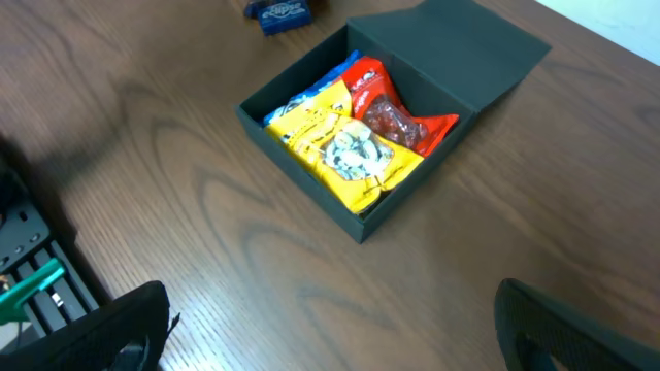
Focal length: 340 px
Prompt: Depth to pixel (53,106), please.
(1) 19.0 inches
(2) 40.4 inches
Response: 1

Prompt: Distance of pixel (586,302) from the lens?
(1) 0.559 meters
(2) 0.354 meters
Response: 2

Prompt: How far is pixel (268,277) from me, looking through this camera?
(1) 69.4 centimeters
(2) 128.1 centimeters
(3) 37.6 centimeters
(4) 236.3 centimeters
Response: 3

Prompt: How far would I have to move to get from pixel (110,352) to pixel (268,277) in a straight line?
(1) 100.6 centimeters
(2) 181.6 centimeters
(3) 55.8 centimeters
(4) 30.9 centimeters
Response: 4

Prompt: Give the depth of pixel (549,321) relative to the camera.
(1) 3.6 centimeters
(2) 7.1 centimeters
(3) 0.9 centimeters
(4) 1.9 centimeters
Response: 2

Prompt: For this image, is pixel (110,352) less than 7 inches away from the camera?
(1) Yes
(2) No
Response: 1

